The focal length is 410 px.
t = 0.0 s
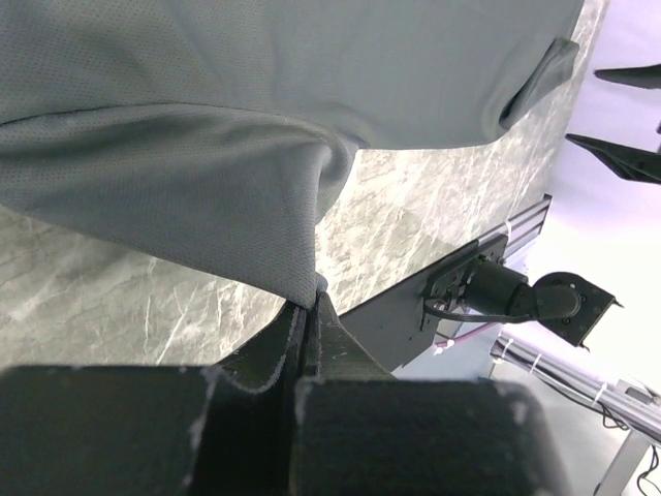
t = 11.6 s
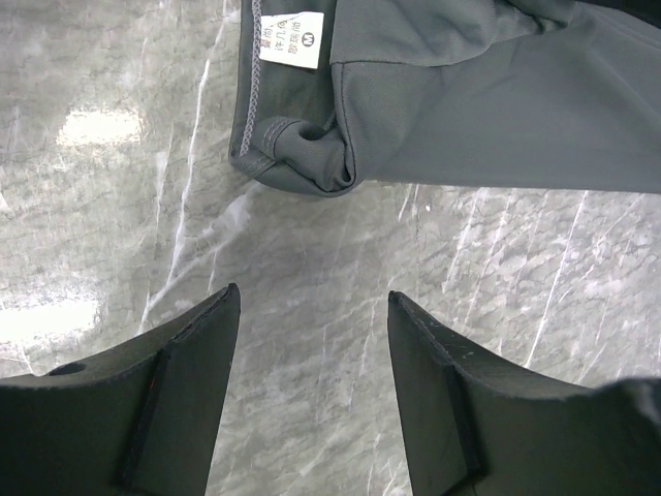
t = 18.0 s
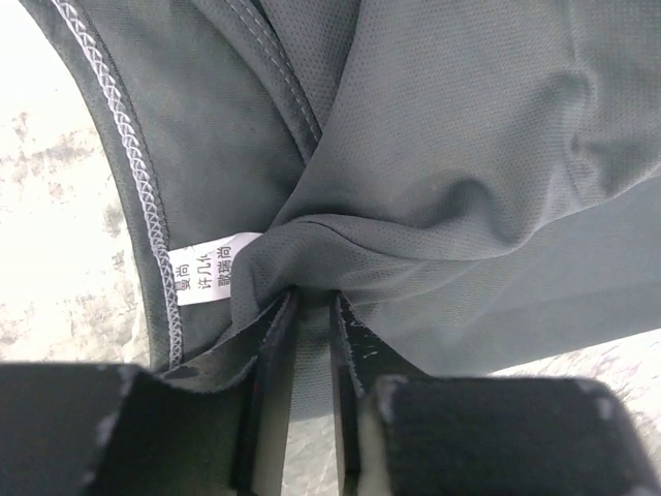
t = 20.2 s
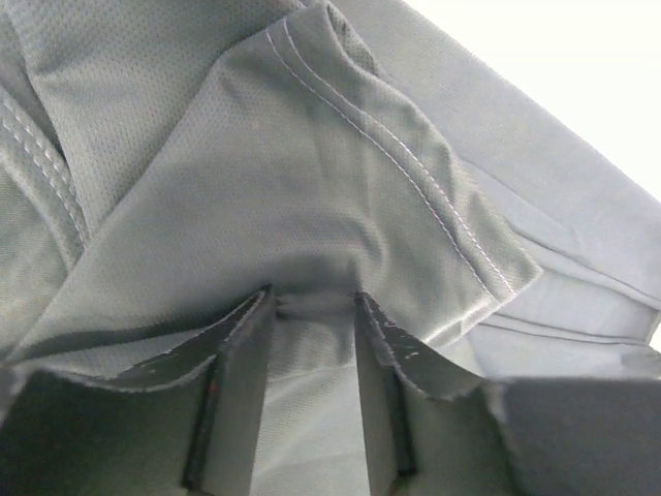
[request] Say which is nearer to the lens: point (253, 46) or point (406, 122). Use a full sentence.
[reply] Of point (253, 46) and point (406, 122), the shallower in depth is point (253, 46).
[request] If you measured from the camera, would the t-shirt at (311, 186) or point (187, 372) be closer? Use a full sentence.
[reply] Out of the t-shirt at (311, 186) and point (187, 372), closest to the camera is point (187, 372).
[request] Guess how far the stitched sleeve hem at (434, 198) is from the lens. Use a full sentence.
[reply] From the viewpoint of this photo, the stitched sleeve hem at (434, 198) is 15.3 cm away.
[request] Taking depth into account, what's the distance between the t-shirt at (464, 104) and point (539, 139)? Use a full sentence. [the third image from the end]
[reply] The distance separating the t-shirt at (464, 104) and point (539, 139) is roughly 7.1 cm.
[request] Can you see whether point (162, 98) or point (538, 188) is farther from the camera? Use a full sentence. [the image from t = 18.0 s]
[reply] Between point (162, 98) and point (538, 188), the one lying at greater depth is point (538, 188).
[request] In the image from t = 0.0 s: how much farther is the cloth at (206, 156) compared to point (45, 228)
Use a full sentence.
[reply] The cloth at (206, 156) is more remote from the camera than point (45, 228) by 2.8 cm.
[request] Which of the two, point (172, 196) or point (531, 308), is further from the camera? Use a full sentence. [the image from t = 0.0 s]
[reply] Between point (172, 196) and point (531, 308), the more distant from the lens is point (531, 308).
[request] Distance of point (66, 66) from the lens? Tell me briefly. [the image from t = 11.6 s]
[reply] Point (66, 66) lies at roughly 17.4 cm from the camera.
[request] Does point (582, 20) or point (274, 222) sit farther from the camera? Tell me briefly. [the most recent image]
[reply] For point (582, 20) versus point (274, 222), the deeper object is point (582, 20).
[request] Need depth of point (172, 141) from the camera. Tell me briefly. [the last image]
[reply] Point (172, 141) has a depth from the camera of 11.6 cm.
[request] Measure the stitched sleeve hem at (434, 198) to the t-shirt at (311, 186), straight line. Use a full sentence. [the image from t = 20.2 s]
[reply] The estimated distance from the t-shirt at (311, 186) to the stitched sleeve hem at (434, 198) is 4.7 cm.
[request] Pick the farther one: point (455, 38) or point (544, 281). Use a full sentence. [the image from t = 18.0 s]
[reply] Of the two, point (455, 38) and point (544, 281), the farther is point (544, 281).
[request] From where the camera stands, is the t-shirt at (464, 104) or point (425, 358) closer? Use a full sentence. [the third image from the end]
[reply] Out of the t-shirt at (464, 104) and point (425, 358), closest to the camera is point (425, 358).
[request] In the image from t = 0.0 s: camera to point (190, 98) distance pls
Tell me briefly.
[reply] The z-distance from the camera to point (190, 98) is 16.6 cm.
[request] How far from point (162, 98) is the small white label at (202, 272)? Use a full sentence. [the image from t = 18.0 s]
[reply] The 3D distance between the small white label at (202, 272) and point (162, 98) comes to 5.6 cm.
